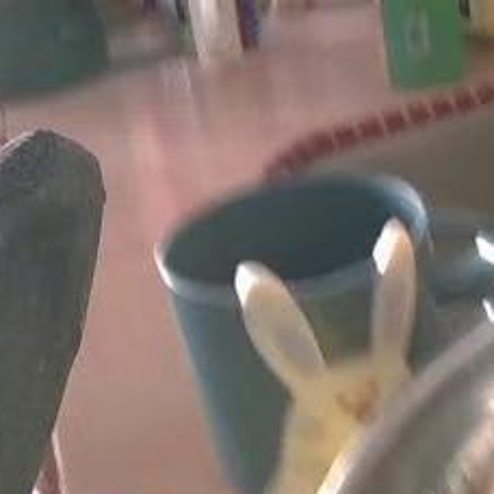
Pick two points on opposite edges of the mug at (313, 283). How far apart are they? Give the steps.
Physical span ≈ 9.6 cm
Endpoints: (207, 413), (398, 180)
Span in the image = √((398 - 207)² + (413 - 180)²) = 301 px
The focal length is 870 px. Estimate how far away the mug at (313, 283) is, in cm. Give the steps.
Depth = focal length × physical span / span in the image = 870 × 9.6 / 301 = 27.7 cm
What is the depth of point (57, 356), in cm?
8.2
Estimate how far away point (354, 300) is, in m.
0.24
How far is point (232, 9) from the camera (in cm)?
79.3
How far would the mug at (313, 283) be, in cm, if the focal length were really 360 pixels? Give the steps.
Depth = focal length × physical span / span in the image = 360 × 9.6 / 301 = 11.5 cm
